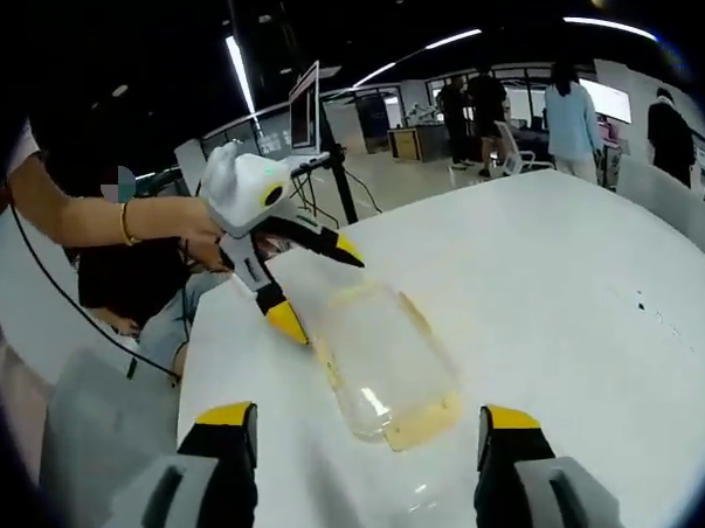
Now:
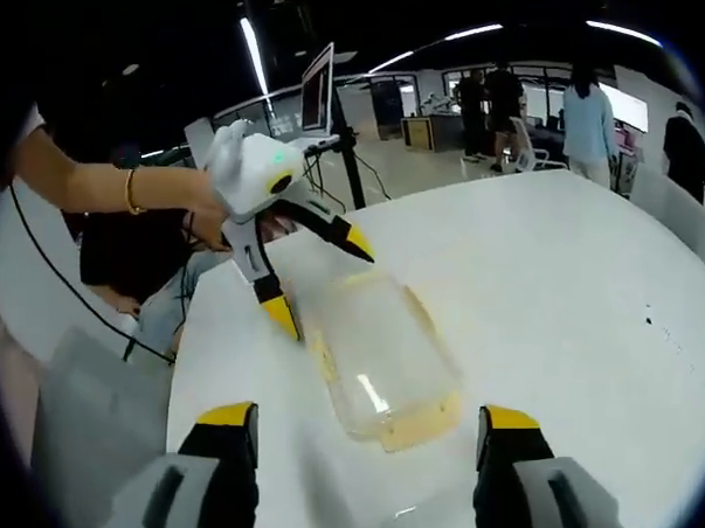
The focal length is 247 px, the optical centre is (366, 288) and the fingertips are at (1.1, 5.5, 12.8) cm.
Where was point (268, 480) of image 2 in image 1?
[275, 483]
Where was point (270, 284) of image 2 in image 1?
[273, 292]
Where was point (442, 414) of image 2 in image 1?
[445, 411]
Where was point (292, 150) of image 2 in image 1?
[283, 166]
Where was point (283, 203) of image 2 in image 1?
[274, 220]
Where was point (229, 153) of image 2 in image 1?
[226, 169]
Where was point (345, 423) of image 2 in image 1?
[351, 425]
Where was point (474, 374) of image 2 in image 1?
[472, 374]
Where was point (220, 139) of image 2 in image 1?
[217, 157]
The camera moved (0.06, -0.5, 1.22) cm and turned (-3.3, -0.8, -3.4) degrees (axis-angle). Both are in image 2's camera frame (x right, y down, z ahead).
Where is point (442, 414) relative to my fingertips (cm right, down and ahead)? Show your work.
Match in image 1: (445, 411)
Lens distortion: large, but it has little effect on this depth
With the camera's turn undone = (445, 411) rotated by (3.3, 0.8, 3.4) degrees = (440, 399)
Shift in y = 399 - 414 = -15 px
Pixels from centre = 399 - 288 = 111 px
Depth = (focal length × move down - pixels from centre × move ahead) / shift = (247 × (-0.5) - 111 × 1.22) / (-15) = (-123.5 - 135.42) / (-15) = -258.92 / (-15) = 17.3 cm
Right of the camera ≈ 6.1 cm
Down from the camera ≈ 10.1 cm
Offset = (right, down, depth) - fingertips = (6.1, 10.1, 17.3) - (1.1, 5.5, 12.8) = (5.0, 4.6, 4.5) cm
Between the fingers? no
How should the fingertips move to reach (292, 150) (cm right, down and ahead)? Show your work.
Match in image 1: (283, 166)
Lens distortion: too large to triangulate
Estimated depth ≈ 17.5 cm
Right of the camera ≈ -6.1 cm
Down from the camera ≈ -11.6 cm
Offset = (right, down, depth) - fingertips = (-6.1, -11.6, 17.5) - (1.1, 5.5, 12.8) = (-7.2, -17.1, 4.7) cm
Between the fingers? no
